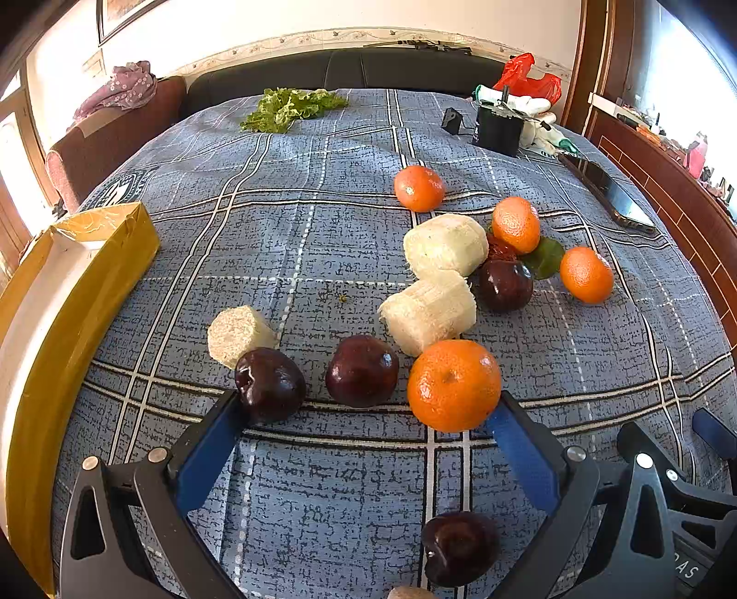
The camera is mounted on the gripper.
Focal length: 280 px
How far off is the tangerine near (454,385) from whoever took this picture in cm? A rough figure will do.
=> approx. 9 centimeters
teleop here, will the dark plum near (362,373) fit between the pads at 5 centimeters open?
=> yes
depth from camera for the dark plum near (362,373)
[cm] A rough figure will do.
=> approx. 10 centimeters
